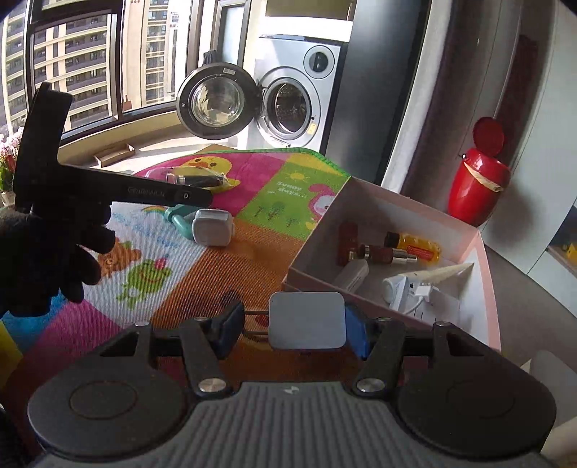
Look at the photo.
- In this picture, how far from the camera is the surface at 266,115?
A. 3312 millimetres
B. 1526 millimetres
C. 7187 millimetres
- B
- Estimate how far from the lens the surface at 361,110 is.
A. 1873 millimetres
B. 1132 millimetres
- B
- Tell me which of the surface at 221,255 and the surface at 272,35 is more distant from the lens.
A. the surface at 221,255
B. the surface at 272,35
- B
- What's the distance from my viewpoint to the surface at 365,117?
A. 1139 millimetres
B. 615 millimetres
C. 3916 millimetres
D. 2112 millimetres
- A
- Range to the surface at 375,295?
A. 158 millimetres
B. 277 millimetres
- B
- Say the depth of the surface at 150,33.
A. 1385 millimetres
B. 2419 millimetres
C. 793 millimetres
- A
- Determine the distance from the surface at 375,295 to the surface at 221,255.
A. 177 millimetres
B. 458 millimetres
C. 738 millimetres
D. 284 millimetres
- A
